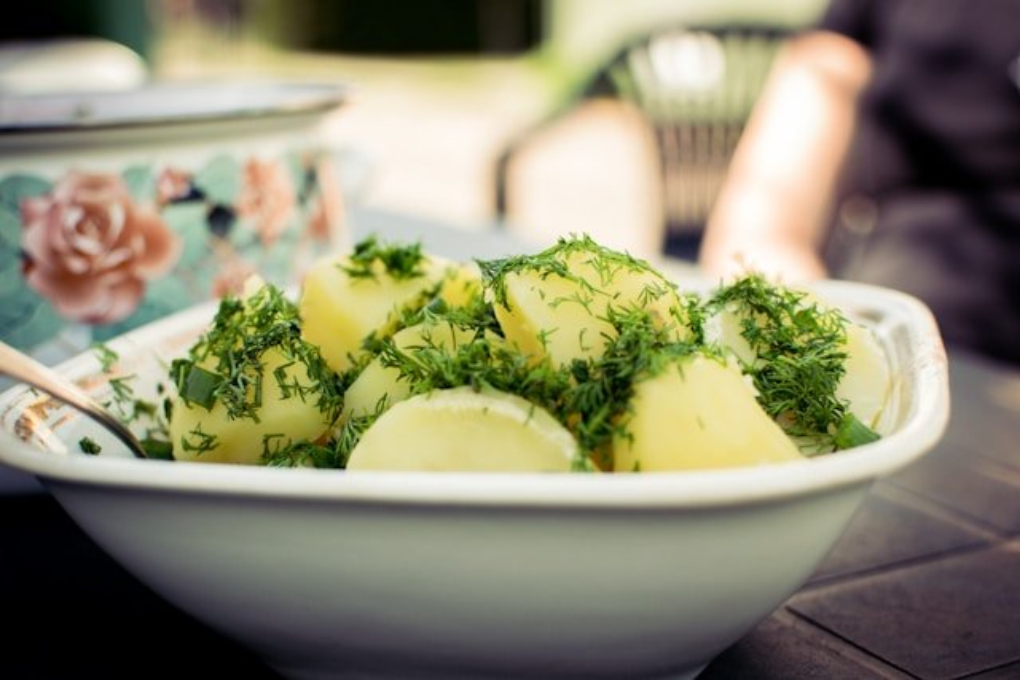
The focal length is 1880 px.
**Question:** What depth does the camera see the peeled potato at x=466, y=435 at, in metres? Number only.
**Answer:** 0.450

